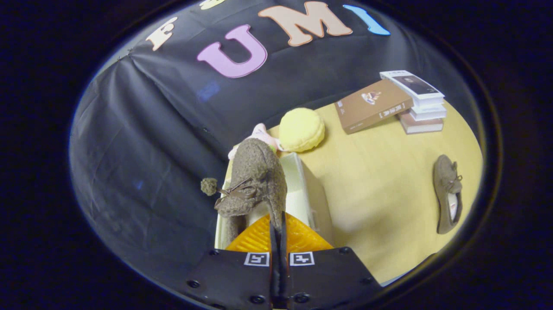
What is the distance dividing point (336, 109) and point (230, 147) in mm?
672

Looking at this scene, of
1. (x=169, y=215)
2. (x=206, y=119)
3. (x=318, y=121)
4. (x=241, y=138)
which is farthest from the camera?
(x=241, y=138)

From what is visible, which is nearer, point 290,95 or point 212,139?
point 290,95

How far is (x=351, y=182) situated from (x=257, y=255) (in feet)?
1.130

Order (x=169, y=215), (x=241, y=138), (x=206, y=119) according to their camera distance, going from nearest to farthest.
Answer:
(x=169, y=215)
(x=206, y=119)
(x=241, y=138)

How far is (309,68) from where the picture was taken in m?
0.530

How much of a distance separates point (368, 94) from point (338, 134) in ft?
0.706

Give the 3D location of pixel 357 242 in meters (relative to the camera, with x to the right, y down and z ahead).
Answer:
(0.181, 0.222, 0.241)

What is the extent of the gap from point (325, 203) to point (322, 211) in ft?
0.194

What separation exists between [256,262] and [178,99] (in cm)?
90.7

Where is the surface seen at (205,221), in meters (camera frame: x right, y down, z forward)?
(-0.409, 0.381, 0.632)

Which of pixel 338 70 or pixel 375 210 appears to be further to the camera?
pixel 338 70

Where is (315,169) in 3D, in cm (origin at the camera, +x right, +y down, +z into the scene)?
(11.0, 3.1, 42.4)

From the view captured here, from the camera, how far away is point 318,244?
0.267 ft

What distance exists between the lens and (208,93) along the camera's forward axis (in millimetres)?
618

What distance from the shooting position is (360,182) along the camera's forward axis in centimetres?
32.8

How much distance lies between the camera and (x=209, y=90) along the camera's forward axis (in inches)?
23.81

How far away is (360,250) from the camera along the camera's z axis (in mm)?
222

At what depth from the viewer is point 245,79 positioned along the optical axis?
0.584m

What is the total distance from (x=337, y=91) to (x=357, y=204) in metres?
0.639

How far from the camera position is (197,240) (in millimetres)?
545

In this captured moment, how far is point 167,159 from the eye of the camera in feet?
1.896

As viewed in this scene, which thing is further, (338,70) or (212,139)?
(212,139)
